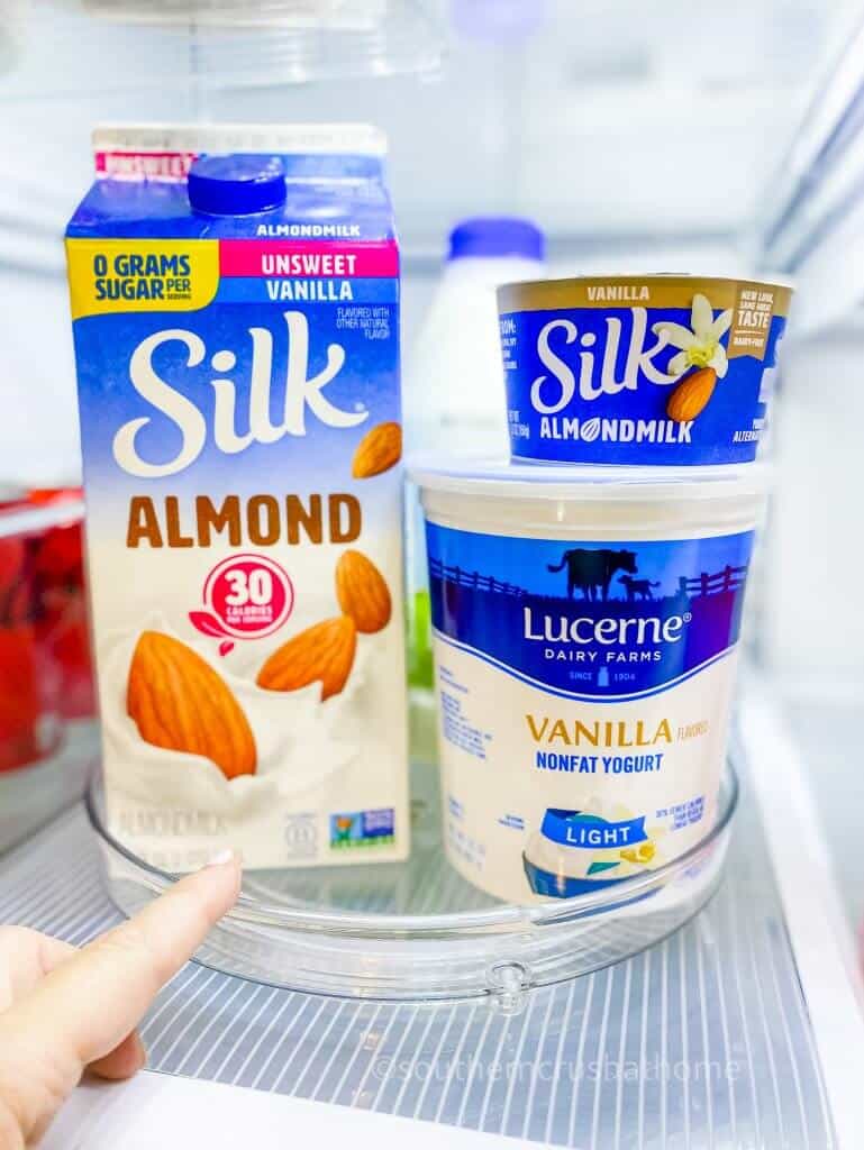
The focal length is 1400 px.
1. Tell me the distance from the viewpoint to the lucerne yogurt tub at <582, 664>.
1) 88.3 centimeters
2) 20.6 centimeters
3) 10.0 centimeters
4) 42.7 centimeters
4)
2. What is the depth value of the silk almond milk carton at <245, 494>?
1) 14.2 centimeters
2) 45.3 centimeters
3) 25.4 centimeters
4) 80.8 centimeters
2)
3. In this picture, how far from the camera is the blue carton cap at <236, 184>?
1) 43.9 centimeters
2) 69.3 centimeters
1)
4. How much distance separates the camera from the point at <717, 527>?
1) 42.6 centimeters
2) 24.0 centimeters
1)
